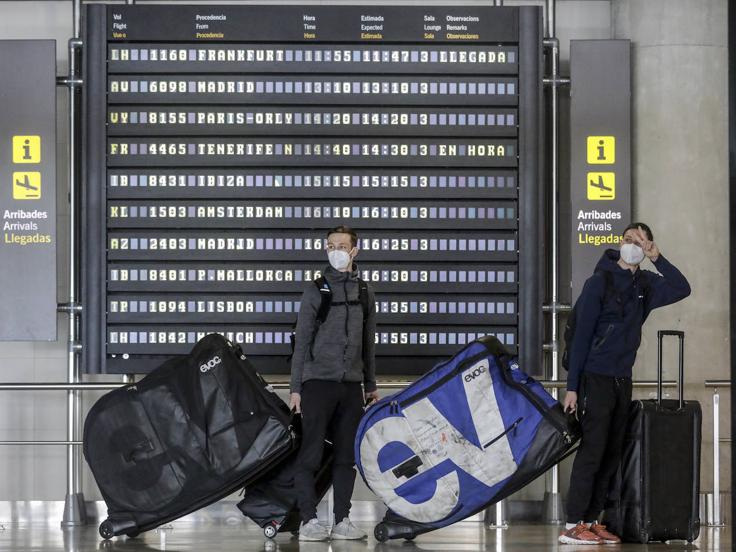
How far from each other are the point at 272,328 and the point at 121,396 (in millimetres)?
1785

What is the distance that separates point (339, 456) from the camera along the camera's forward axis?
1124 centimetres

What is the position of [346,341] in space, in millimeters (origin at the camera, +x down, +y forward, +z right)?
(400, 11134, -133)

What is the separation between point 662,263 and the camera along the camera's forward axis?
11.2 m

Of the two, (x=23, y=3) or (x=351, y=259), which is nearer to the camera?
(x=351, y=259)

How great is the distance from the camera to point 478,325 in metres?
12.7

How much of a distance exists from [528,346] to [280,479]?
2.19 m

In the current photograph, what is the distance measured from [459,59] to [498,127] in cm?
55

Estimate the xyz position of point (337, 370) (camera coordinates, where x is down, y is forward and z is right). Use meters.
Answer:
(0.57, 11.03, -0.19)

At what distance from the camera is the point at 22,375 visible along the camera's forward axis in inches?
533

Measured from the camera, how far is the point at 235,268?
1266 cm

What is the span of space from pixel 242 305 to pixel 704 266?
332 centimetres

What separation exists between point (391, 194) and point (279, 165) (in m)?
0.81

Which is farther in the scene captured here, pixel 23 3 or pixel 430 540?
pixel 23 3

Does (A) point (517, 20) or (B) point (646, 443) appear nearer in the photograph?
(B) point (646, 443)

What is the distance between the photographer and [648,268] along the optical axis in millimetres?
13069

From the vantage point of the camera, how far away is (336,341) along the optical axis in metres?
11.1

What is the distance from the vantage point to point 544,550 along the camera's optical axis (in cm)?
1066

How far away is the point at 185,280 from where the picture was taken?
1265cm

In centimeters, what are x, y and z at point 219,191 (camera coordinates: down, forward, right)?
(-59, 1270, -103)

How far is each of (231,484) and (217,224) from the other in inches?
95.3
